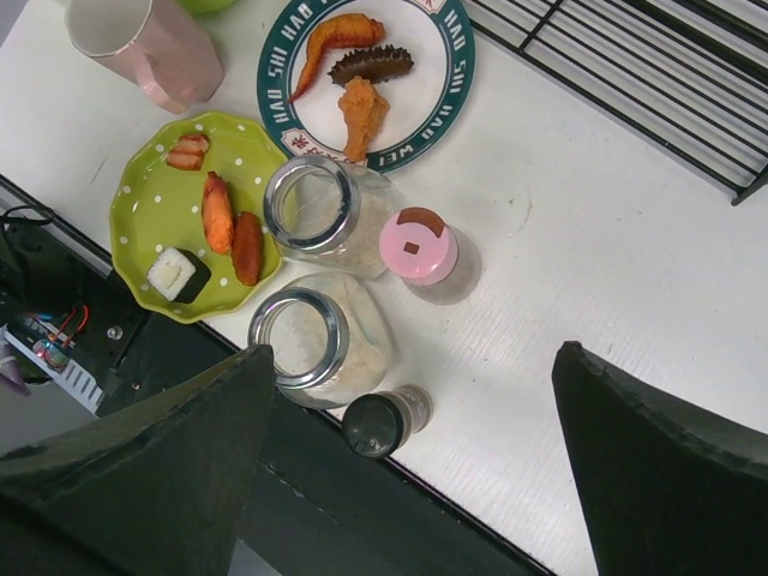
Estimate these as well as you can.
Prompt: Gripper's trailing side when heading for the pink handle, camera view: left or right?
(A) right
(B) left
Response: A

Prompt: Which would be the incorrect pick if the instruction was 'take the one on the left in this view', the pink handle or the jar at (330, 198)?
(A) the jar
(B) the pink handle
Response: A

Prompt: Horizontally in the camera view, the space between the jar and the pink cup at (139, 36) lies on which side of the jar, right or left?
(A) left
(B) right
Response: A

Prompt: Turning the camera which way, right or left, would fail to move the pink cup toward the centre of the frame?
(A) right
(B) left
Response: A

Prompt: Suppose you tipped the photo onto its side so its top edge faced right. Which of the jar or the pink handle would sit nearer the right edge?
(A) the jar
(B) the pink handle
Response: B

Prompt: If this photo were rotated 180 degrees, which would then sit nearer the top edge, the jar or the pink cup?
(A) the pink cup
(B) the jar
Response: B

